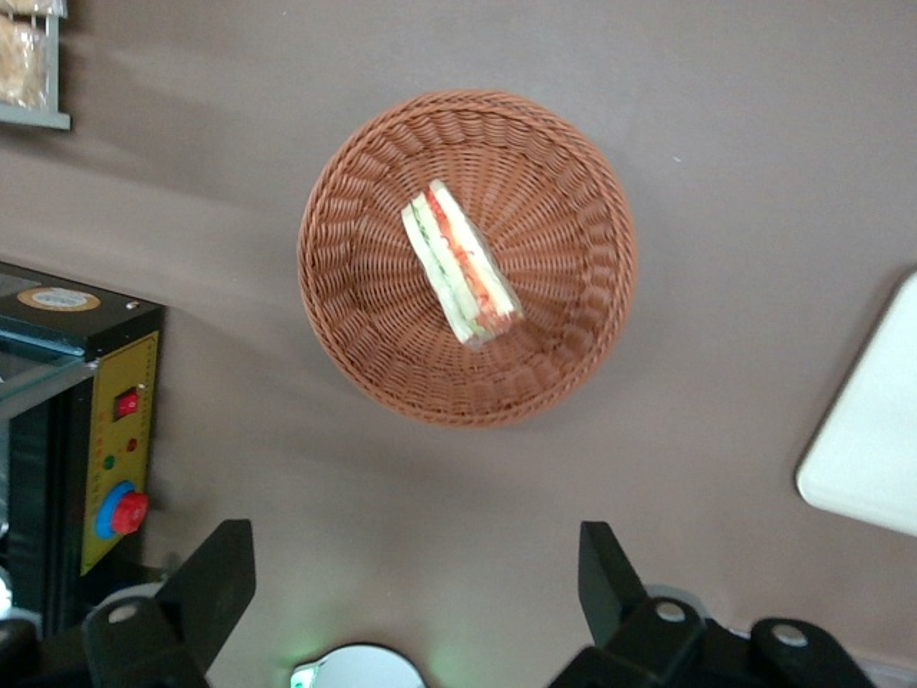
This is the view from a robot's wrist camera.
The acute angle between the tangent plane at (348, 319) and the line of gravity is 31°.
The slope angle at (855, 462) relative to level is 1°.
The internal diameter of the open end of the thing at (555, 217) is 27.4 cm.
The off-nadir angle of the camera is 17°.
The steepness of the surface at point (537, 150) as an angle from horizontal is 64°.
